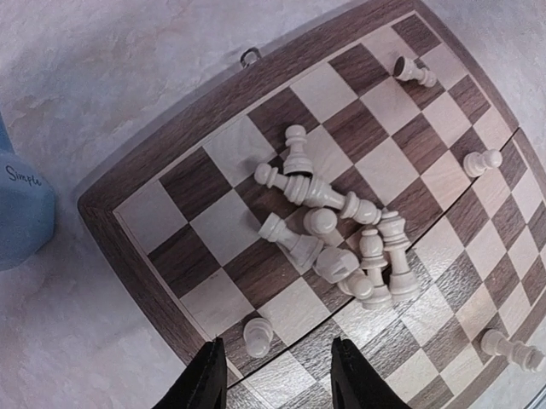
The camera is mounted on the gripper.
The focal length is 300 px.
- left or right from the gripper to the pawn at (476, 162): Right.
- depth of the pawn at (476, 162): 0.158m.
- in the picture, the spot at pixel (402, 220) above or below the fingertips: Above.
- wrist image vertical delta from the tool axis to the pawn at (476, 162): 0.042m up.
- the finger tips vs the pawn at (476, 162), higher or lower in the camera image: Lower.
